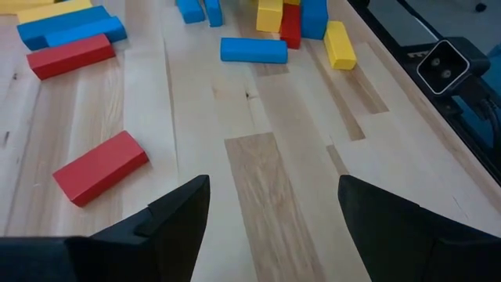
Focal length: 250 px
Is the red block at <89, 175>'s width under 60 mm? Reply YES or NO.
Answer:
YES
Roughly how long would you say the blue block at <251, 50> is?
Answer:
74 mm
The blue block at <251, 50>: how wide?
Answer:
26 mm
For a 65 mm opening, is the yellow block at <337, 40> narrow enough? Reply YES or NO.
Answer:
YES
